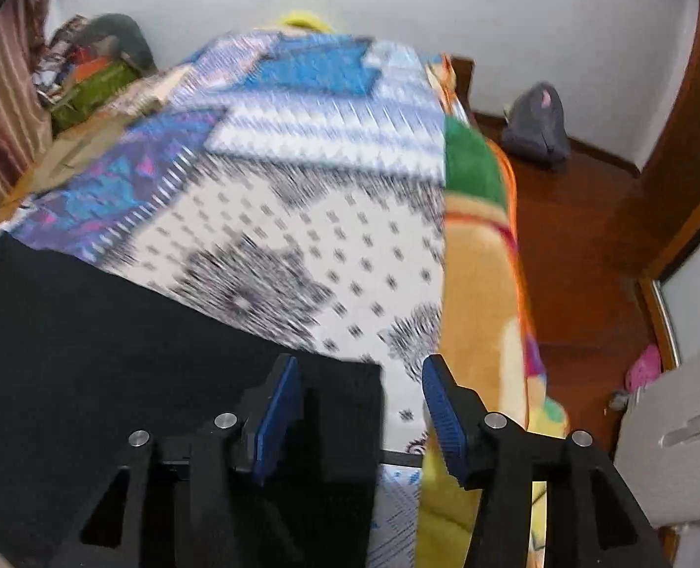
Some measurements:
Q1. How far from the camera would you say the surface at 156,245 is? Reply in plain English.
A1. About 187 millimetres.

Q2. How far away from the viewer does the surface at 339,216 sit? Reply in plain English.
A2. 225 millimetres from the camera.

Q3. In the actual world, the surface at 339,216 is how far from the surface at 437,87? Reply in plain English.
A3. Roughly 322 millimetres.

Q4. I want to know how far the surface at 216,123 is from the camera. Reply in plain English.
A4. Its depth is about 269 millimetres.

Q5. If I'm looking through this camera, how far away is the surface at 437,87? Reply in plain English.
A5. About 377 millimetres from the camera.

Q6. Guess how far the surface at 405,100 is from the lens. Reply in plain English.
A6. 294 millimetres or so.

